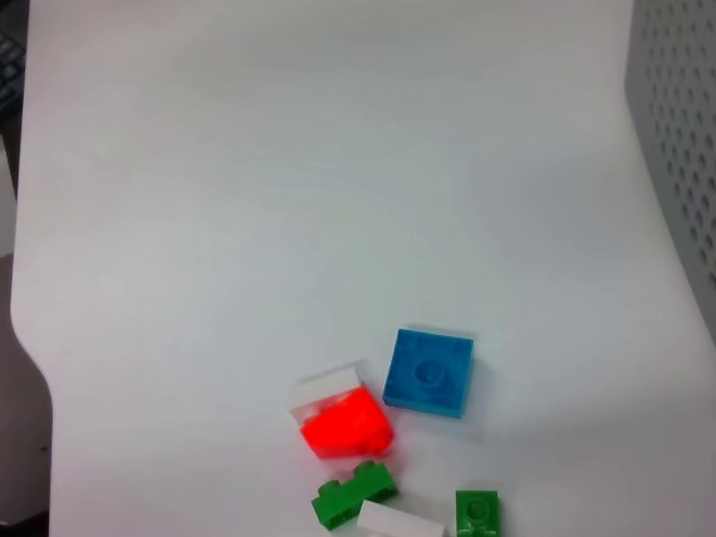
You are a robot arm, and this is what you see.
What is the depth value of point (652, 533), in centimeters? Maybe 27.0 centimeters.
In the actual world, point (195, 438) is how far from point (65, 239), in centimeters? Looks like 13.7 centimeters.
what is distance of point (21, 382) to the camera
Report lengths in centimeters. About 80.0 centimeters.
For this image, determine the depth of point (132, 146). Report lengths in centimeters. It's about 41.2 centimeters away.
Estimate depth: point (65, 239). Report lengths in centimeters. Approximately 39.0 centimeters.
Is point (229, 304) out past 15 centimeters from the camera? yes
